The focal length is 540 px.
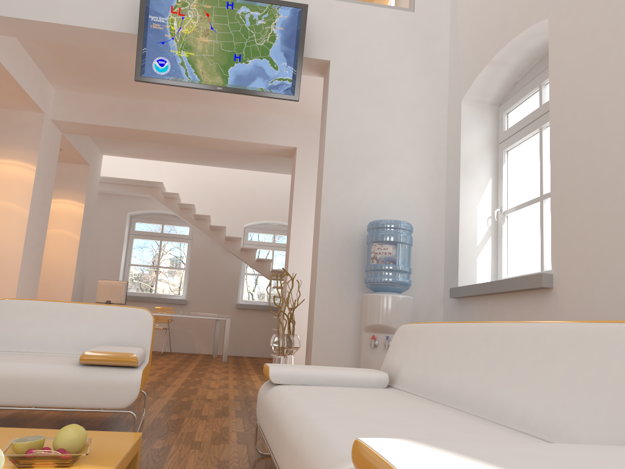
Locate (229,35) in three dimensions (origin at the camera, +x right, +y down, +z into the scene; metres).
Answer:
(-0.70, -1.68, 4.59)

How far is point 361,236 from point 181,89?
3359 millimetres

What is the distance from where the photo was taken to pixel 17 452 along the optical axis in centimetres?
160

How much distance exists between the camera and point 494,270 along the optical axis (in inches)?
176

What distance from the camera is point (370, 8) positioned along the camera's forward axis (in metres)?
5.04

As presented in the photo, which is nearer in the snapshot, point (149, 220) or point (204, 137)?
point (204, 137)

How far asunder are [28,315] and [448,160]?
352 cm

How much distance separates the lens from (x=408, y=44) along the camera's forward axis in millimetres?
5031

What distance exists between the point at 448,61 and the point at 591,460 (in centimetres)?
474

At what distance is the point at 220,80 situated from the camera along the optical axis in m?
4.61

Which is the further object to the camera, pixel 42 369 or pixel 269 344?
pixel 269 344

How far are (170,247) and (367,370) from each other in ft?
35.9

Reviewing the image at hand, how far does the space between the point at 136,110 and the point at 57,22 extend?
8.11 feet

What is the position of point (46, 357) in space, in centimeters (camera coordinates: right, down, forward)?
(-140, 65, 284)

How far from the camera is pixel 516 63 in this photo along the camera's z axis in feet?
13.8

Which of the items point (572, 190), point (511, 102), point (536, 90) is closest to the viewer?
point (572, 190)

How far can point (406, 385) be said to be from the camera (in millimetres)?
2247

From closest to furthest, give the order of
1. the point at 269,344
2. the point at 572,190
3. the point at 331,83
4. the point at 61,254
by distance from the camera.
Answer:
the point at 572,190
the point at 331,83
the point at 61,254
the point at 269,344

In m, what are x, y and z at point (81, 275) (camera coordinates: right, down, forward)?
(-3.80, 0.68, 8.90)

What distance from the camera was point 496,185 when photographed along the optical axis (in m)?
4.60

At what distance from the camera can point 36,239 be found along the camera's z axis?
6739 mm

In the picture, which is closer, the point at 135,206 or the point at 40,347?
the point at 40,347

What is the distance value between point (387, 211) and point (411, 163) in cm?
50
